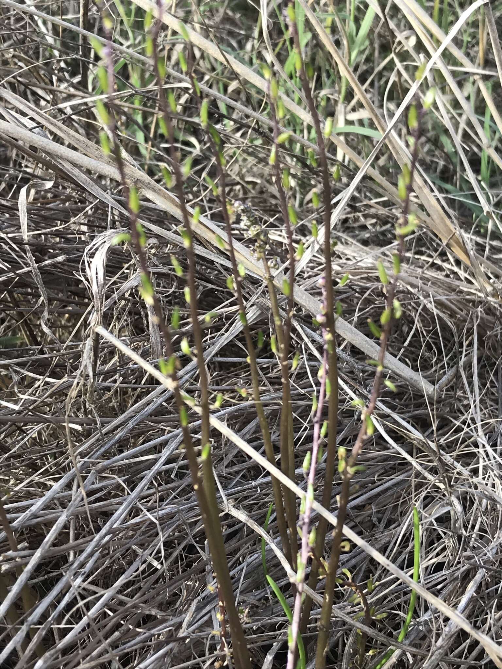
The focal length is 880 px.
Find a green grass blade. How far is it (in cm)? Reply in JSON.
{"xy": [263, 540], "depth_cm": 66.3}
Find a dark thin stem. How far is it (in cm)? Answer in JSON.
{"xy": [246, 336], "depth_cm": 56.8}
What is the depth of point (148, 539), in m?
0.694
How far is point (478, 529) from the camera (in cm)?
73.2
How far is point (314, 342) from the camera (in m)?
0.846
